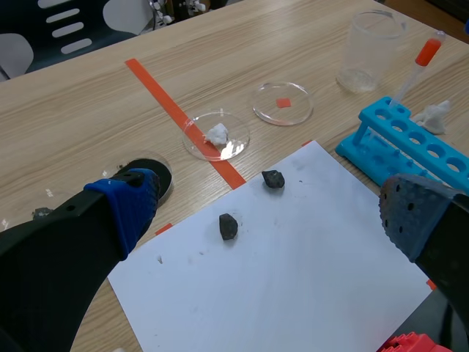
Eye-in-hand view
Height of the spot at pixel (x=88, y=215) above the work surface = 22.0 centimeters
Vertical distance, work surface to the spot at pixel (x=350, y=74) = 2.6 centimeters
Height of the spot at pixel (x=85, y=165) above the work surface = 0.0 centimeters
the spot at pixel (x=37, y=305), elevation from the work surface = 22.2 centimeters
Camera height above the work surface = 29.2 centimeters
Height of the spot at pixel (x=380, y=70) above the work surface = 3.8 centimeters
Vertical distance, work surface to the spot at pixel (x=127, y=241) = 19.7 centimeters
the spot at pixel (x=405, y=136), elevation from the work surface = 7.4 centimeters
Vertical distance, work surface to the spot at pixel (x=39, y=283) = 22.5 centimeters
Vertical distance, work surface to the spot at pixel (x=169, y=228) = 0.0 centimeters
